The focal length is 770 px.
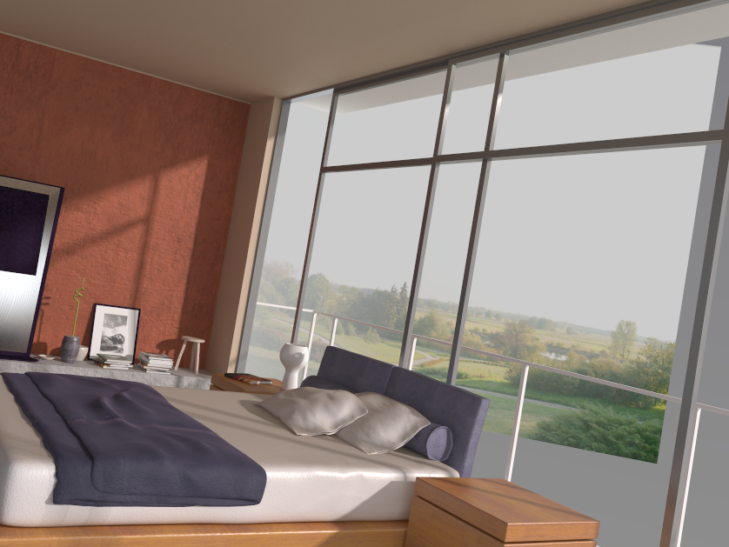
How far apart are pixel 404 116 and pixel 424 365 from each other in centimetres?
791

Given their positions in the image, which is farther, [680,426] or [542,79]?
[542,79]

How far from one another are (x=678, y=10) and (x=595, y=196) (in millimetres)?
20650

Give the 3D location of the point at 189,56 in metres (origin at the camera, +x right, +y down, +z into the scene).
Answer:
(-1.54, -1.91, 6.67)

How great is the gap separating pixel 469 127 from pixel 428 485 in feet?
71.3

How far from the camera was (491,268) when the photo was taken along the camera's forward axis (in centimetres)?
2417

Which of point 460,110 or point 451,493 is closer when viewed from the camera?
point 451,493

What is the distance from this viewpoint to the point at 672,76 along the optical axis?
23770 mm

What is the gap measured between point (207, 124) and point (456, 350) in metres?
4.19

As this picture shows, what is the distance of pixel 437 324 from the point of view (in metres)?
24.3

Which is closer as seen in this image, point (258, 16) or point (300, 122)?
point (258, 16)

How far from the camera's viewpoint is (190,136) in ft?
25.8

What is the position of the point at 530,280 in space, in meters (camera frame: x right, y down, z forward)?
(5.10, 0.21, 24.03)

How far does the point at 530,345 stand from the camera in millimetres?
23963

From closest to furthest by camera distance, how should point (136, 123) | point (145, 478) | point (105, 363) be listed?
point (145, 478)
point (105, 363)
point (136, 123)

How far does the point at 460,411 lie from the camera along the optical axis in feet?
13.9

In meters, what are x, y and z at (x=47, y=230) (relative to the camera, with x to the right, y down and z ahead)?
(-2.84, -0.39, 6.80)

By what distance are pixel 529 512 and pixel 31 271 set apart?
16.6ft

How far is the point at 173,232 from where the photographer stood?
7.85 m

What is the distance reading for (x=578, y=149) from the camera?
173 inches

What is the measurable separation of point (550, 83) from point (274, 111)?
1826 cm

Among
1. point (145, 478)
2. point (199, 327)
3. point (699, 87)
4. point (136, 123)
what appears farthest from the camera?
point (699, 87)

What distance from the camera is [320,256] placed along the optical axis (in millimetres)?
24782
